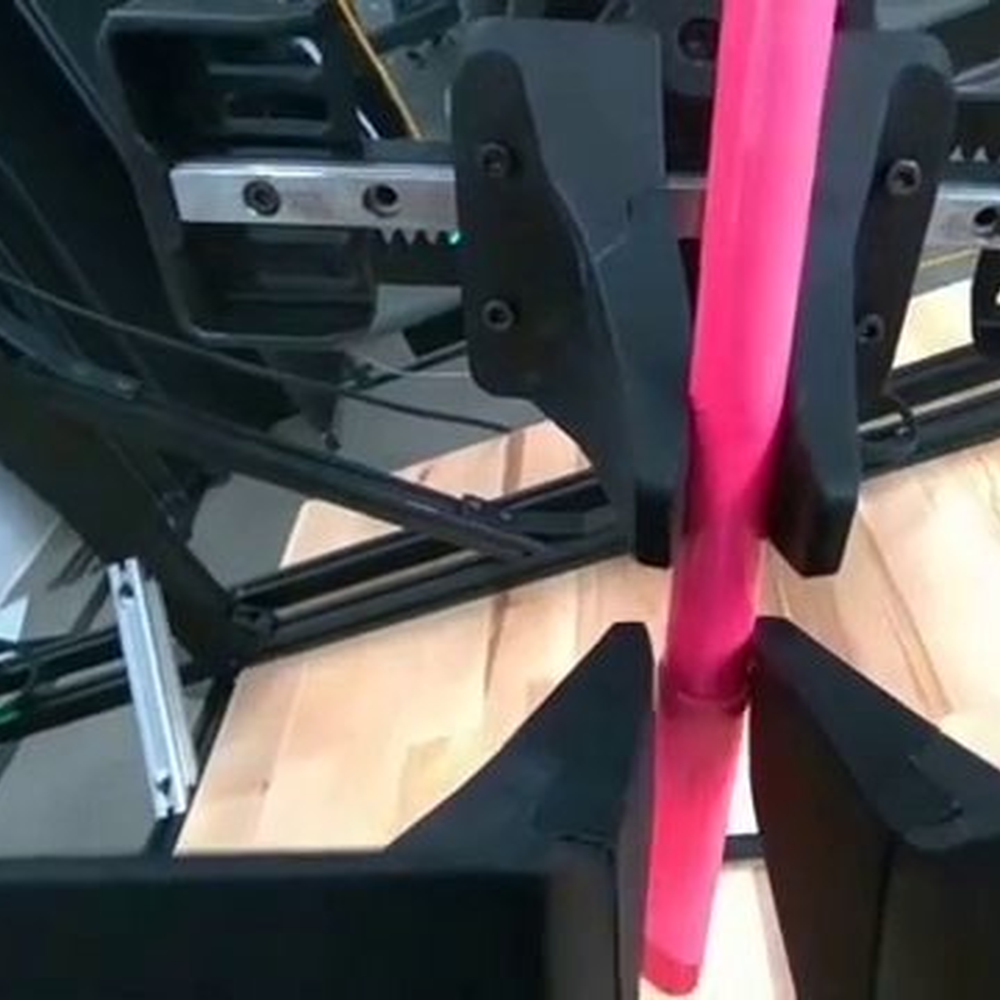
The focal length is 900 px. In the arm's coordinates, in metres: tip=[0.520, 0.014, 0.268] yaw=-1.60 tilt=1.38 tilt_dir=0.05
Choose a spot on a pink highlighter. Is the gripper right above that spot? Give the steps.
Pink highlighter: at (720, 581)
Spot straight below the gripper: (690, 655)
Gap right in the image ~ 0.008 m
Gap up in the image ~ -0.007 m (as if seen from straight overhead; perspective puts the point's pixel above the landing spot)
Image right, in the arm's axes = (cos(yaw), sin(yaw)) = (cos(-1.60), sin(-1.60)) = (-0.029, -1.000)
Image up, in the arm's axes = (-sin(yaw), cos(yaw)) = (1.000, -0.029)
Move = gap right * image right + gap up * image up = 0.008 * (-0.029, -1.000) + (-0.007) * (1.000, -0.029) = (-0.007, -0.008) m
New position = tip + move = (0.520, 0.014) + (-0.007, -0.008) = (0.513, 0.006) m
Distance to move = sqrt((-0.007)**2 + (-0.008)**2) = 0.011 m
Lined up (within 0.02 m)? 0.011 < 0.02, so yes
